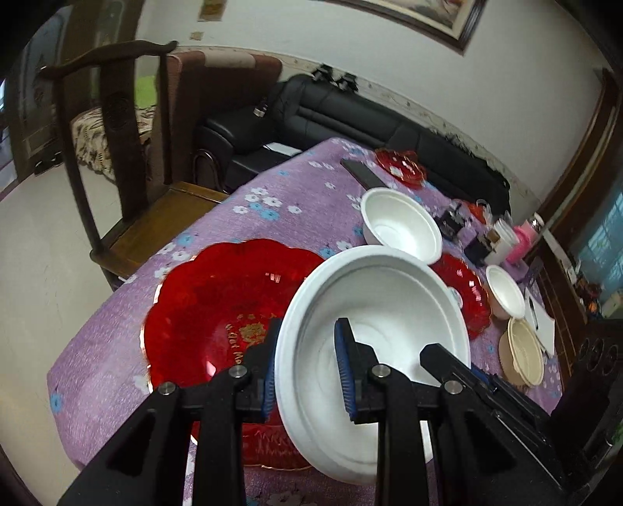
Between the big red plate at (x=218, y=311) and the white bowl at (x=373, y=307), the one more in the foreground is the white bowl.
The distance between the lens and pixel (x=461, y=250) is 480 millimeters.
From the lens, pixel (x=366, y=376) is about 79 millimeters away.
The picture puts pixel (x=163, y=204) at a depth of 643 millimeters.
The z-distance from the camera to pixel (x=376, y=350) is 148 millimeters.
